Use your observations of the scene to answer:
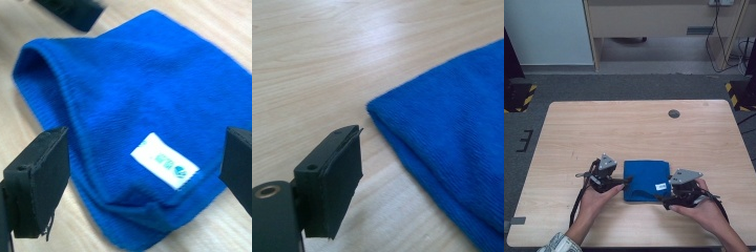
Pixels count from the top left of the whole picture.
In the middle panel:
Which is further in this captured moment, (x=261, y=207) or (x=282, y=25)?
(x=282, y=25)

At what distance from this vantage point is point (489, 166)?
0.118 meters

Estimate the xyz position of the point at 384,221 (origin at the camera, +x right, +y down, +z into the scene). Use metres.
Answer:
(0.004, 0.050, 0.122)

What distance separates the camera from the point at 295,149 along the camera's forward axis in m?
0.147

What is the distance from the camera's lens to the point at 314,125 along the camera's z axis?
15.7cm

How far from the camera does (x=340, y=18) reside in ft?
0.752

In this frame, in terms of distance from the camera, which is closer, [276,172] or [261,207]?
[261,207]

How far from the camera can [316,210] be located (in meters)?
0.072

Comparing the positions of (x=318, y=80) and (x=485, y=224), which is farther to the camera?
(x=318, y=80)

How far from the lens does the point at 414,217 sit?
0.401 feet

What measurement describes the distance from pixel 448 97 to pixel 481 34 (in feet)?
0.401

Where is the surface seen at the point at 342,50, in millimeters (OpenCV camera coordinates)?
(-29, -64, 201)

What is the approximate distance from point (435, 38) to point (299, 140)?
0.154 metres

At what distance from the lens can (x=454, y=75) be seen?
15.5 cm

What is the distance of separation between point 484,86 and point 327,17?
0.539 ft

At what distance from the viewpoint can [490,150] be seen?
12.5 cm

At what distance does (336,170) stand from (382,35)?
172mm
